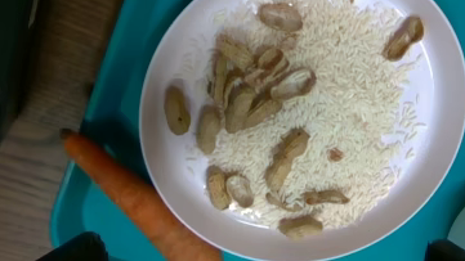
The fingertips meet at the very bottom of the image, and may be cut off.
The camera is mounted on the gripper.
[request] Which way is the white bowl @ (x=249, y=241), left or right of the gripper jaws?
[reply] left
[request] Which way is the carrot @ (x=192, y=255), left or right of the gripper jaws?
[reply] left
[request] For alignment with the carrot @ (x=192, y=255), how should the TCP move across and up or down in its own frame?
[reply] 4.2cm to the left and 11.2cm down
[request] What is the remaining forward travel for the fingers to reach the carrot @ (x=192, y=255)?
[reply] 11.0cm
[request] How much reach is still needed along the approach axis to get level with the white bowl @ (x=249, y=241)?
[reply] 12.7cm
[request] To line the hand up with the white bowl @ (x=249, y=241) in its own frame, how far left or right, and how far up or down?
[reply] 1.0cm to the left and 11.7cm down
